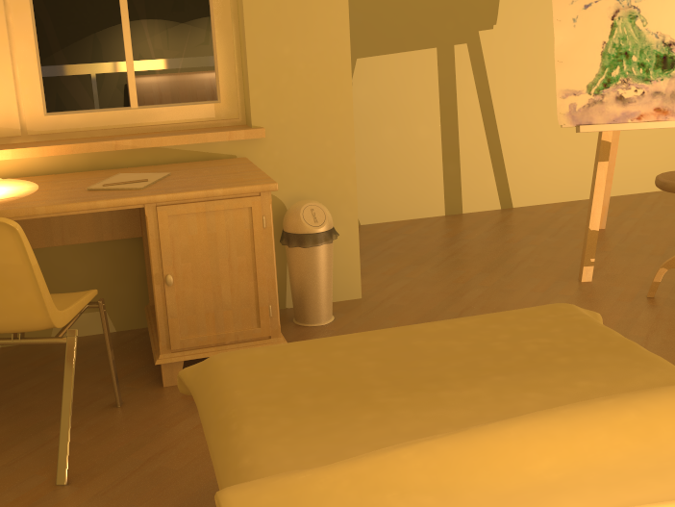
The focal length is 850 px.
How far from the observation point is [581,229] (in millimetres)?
5047

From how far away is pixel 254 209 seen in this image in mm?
3057

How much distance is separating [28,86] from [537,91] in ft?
10.8

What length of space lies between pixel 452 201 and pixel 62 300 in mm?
3251

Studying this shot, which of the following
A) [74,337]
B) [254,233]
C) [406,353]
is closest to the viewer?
[406,353]

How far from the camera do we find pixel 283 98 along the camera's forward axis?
3684 mm

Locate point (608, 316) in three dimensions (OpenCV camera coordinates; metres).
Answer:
(1.15, 0.26, 3.63)

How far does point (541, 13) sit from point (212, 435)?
168 inches

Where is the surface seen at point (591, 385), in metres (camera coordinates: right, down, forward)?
(0.59, 0.30, 1.98)

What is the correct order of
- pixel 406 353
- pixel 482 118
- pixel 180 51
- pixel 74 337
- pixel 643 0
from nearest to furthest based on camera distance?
1. pixel 406 353
2. pixel 74 337
3. pixel 180 51
4. pixel 643 0
5. pixel 482 118

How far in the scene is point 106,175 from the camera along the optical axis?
11.1 ft

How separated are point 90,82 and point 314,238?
1.16 meters

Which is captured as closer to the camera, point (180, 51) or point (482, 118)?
point (180, 51)

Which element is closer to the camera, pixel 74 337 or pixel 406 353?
pixel 406 353

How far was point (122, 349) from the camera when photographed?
352 cm

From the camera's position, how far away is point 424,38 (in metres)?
5.24

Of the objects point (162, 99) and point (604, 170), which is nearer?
point (162, 99)

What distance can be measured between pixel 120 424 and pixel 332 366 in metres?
1.03

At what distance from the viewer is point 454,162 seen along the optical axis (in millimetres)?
5491

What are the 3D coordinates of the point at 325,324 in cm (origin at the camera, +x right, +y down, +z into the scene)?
(-5, 31, 369)

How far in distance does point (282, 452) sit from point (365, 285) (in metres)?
2.48

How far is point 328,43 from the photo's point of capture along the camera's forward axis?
3678mm

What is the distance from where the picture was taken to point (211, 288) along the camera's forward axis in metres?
3.09
